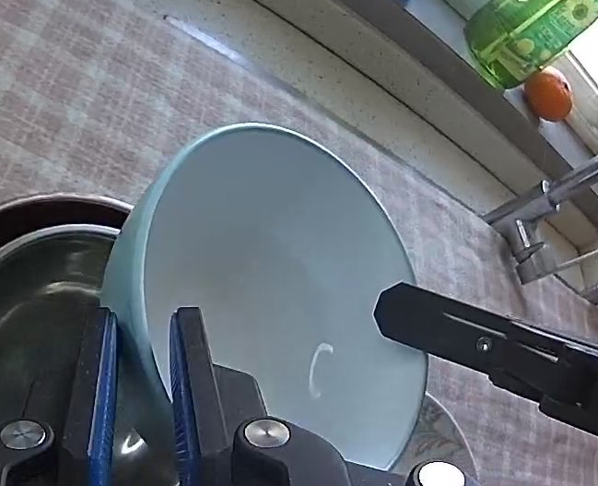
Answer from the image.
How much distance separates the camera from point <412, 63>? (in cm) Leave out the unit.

58.9

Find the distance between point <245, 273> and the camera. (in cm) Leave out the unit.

17.9

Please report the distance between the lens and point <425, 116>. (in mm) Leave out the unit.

650

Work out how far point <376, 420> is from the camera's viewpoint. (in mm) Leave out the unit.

174

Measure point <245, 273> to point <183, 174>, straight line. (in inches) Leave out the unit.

1.7

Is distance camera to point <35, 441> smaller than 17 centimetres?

Yep

